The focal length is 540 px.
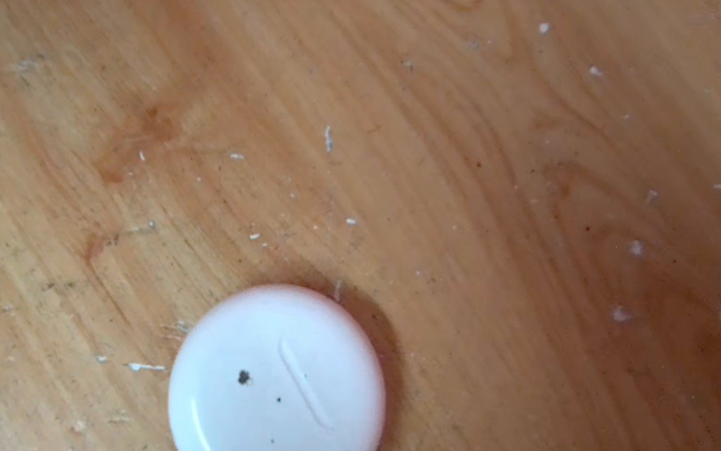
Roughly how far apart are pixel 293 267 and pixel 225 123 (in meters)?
0.043

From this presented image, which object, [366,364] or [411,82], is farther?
[411,82]

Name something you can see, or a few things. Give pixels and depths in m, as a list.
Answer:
- closed white round charging case (277,404): 0.113 m

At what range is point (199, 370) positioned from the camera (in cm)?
11.3

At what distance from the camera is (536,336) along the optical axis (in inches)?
5.95

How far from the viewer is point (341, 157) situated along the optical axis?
154 mm

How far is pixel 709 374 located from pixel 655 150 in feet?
0.191

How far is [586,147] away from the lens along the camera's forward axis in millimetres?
169

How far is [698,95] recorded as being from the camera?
0.591 ft

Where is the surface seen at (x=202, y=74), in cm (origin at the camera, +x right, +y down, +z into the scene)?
(-4.6, -4.0, 15.2)

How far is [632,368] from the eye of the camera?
0.505 feet

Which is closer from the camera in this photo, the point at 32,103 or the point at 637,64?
the point at 32,103

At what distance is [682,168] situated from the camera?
17.3 cm

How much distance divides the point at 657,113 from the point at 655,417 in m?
0.079

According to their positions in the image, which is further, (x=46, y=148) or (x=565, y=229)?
(x=565, y=229)

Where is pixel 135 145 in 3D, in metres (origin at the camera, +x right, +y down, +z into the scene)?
(-0.063, -0.021, 0.143)

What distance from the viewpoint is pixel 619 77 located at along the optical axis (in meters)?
0.177
